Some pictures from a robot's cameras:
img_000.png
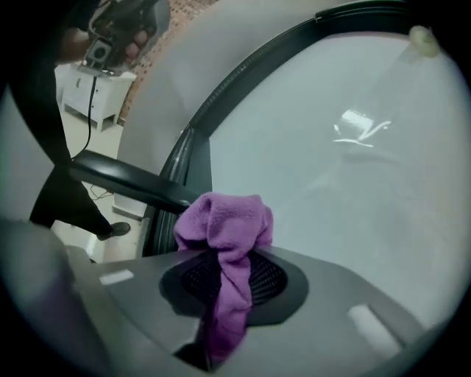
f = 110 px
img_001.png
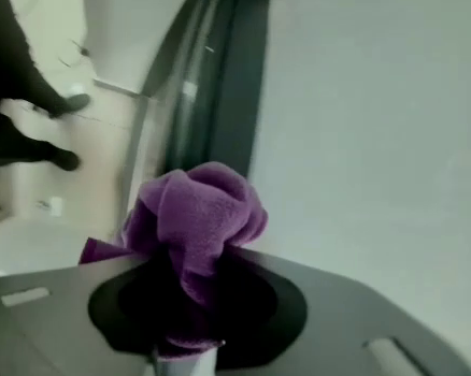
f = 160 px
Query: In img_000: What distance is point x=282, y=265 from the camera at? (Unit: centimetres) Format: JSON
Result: {"estimate_cm": 5.7}
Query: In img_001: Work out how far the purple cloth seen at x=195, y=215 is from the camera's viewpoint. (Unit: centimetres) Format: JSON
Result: {"estimate_cm": 8.9}
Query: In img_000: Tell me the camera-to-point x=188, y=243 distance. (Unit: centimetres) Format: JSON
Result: {"estimate_cm": 8.9}
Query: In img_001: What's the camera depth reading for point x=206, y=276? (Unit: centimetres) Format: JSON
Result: {"estimate_cm": 9.0}
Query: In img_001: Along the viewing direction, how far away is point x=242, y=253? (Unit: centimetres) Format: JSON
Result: {"estimate_cm": 9.2}
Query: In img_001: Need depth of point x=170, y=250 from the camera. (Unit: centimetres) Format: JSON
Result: {"estimate_cm": 8.8}
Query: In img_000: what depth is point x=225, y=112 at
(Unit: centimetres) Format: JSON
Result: {"estimate_cm": 39.0}
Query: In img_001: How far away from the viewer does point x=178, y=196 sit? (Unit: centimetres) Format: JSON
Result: {"estimate_cm": 8.8}
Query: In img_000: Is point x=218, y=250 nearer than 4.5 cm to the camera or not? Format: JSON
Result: {"estimate": false}
